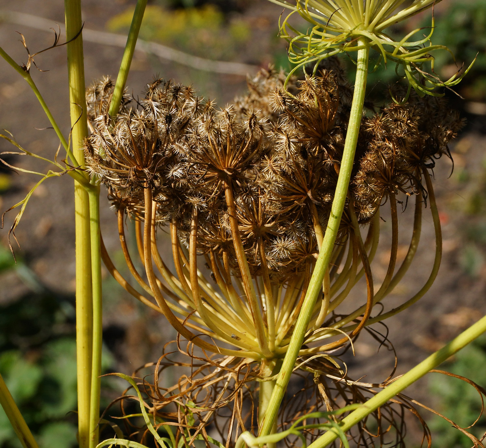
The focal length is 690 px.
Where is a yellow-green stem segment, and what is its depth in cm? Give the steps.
Pixel: (326, 242)
Endpoints: (271, 431), (364, 41)
Size in pixels = sqrt((364 - 271)**2 + (431 - 41)**2) = 401 px
True size ~ 7.7 cm
Distance from the camera = focal length * true size / size in pixels = 690 * 7.7 / 401 = 13.2 cm
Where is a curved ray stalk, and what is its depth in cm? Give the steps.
Pixel: (159, 295)
Endpoints: (143, 190), (213, 352)
Size in pixels = sqrt((213 - 143)**2 + (352 - 190)**2) = 176 px
True size ~ 3.7 cm
Distance from the camera = focal length * true size / size in pixels = 690 * 3.7 / 176 = 14.5 cm
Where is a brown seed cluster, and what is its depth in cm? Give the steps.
Pixel: (260, 163)
Endpoints: (90, 167), (446, 152)
Size in pixels = sqrt((446 - 90)**2 + (167 - 152)**2) = 356 px
True size ~ 7.5 cm
Distance from the camera = focal length * true size / size in pixels = 690 * 7.5 / 356 = 14.5 cm
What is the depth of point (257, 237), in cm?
14.7
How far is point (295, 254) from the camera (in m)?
0.149
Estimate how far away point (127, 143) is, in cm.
13.9
